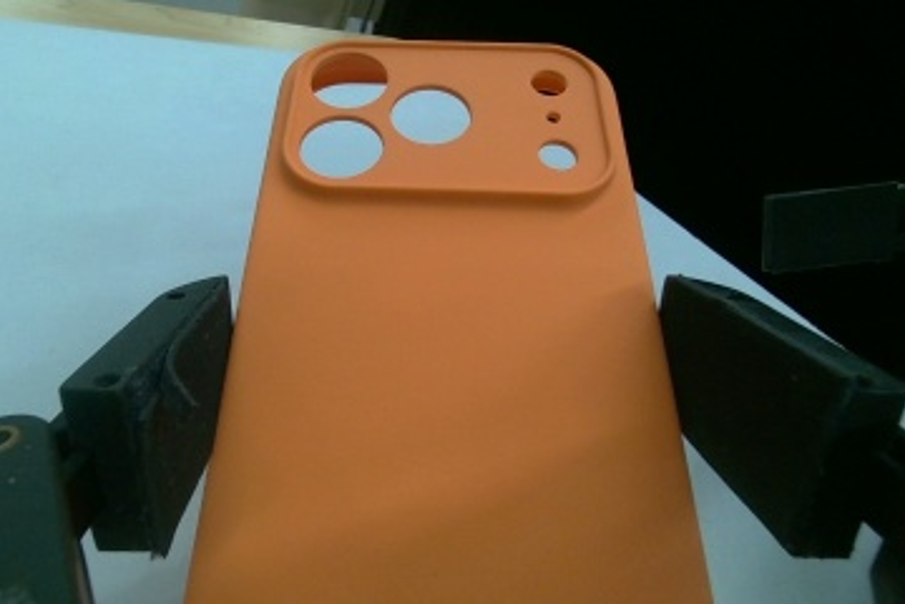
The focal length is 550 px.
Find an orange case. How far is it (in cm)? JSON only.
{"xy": [448, 466], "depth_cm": 7.5}
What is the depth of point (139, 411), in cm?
6.5
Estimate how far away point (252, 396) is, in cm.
8.1
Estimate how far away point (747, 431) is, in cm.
7.2
